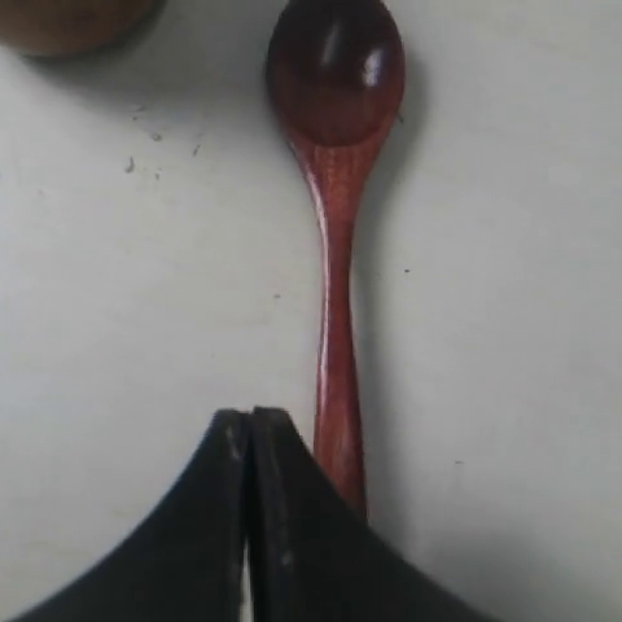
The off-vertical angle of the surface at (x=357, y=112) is 81°.
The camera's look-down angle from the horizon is 76°.
